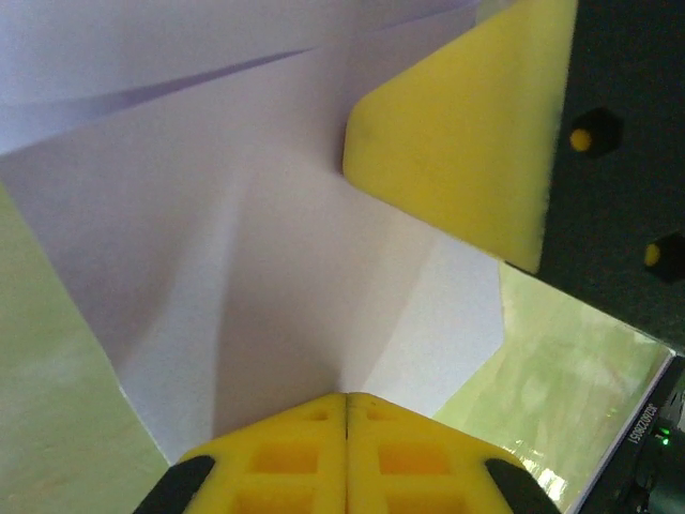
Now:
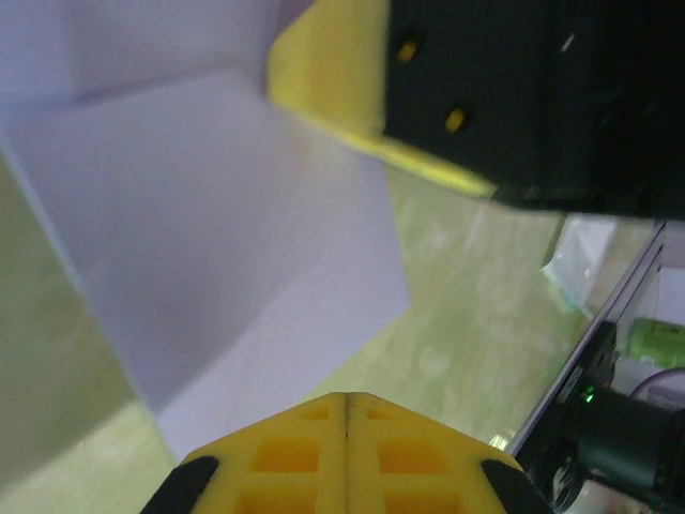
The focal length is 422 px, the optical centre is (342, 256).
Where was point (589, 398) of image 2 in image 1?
[665, 441]
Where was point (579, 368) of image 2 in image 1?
[653, 406]
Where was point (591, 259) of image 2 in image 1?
hidden
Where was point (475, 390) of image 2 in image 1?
[564, 426]
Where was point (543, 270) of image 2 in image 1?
hidden
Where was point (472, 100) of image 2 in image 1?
moved
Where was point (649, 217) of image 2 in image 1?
moved
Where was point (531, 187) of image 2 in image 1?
moved
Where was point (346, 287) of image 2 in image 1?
[473, 308]
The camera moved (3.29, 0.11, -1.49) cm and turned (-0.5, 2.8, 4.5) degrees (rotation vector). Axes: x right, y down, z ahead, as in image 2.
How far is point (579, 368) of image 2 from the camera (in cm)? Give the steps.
Same point in image 1: (653, 406)
Lens distortion: small
Corrected for the turn = (653, 406) rotated by (0.5, -2.8, -4.5) degrees = (632, 374)
Disparity in x = 632 - 579 = 53 px
Pixels from centre = 632 - 342 = 290 px
Depth = (focal length * move right - pixels from centre * move ahead) / disparity = (422 * 3.29 - 290 * (-1.49)) / 53 = (1388.38 - (-432.1)) / 53 = 1820.48 / 53 = 34.3 cm
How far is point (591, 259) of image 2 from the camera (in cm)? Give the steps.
Same point in image 1: hidden, so can't triangulate
Depth by eye ≈ 31.7 cm
